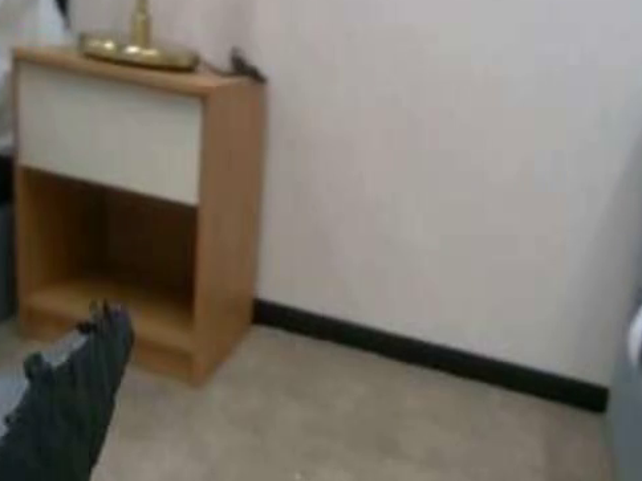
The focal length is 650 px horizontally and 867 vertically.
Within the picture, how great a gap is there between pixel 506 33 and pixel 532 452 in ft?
2.081

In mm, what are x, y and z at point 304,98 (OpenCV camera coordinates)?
(-34, -232, 1465)

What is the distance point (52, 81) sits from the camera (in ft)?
3.989

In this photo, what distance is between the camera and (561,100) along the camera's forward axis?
132.1 centimetres

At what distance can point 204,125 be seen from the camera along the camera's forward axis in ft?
3.834

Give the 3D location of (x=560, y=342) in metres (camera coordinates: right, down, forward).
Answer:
(0.525, 0.168, 1.382)

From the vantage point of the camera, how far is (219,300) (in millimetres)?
1325

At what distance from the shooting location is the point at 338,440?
3.820 ft

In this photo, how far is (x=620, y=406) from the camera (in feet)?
3.831

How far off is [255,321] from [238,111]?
1.349ft

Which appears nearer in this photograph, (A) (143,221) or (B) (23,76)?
(B) (23,76)

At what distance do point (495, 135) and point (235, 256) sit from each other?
0.580 meters

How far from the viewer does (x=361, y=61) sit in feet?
4.666

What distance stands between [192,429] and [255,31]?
2.280 feet

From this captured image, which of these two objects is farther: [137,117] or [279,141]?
[279,141]

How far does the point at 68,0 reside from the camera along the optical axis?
1.563m

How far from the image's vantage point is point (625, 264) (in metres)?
1.326

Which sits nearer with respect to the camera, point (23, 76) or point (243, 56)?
point (23, 76)

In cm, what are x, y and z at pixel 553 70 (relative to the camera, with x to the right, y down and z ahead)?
(47.2, -25.5, 131.8)

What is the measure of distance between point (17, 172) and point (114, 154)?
0.214m

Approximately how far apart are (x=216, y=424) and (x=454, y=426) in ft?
1.538
